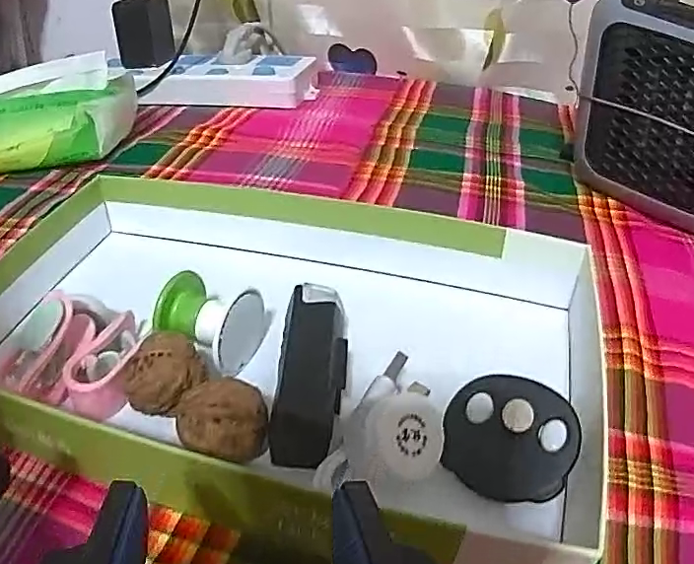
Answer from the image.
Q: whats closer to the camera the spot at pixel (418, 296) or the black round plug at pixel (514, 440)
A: The black round plug at pixel (514, 440).
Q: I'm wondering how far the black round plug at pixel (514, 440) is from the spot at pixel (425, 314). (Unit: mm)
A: 89 mm.
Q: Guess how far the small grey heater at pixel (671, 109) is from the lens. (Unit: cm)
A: 31.6 cm.
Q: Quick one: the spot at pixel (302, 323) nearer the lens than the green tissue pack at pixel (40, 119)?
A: Yep.
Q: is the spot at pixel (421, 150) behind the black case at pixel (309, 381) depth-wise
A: Yep.
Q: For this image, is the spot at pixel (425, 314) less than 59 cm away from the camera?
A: Yep.
